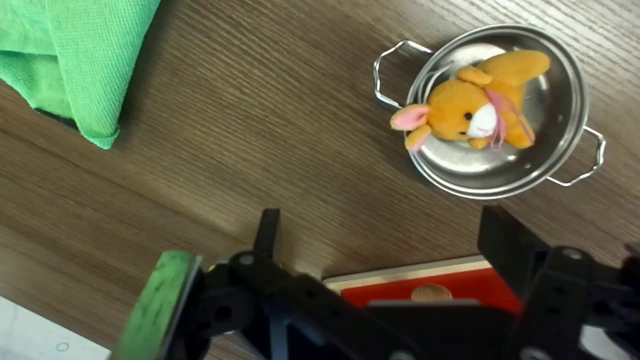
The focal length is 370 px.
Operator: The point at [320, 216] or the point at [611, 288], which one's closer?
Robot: point at [611, 288]
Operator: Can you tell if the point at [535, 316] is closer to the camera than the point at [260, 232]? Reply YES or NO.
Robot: YES
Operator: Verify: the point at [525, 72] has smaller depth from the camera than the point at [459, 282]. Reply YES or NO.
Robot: YES
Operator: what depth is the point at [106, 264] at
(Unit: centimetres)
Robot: 31.1
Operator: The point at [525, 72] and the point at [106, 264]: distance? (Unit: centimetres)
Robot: 33.9
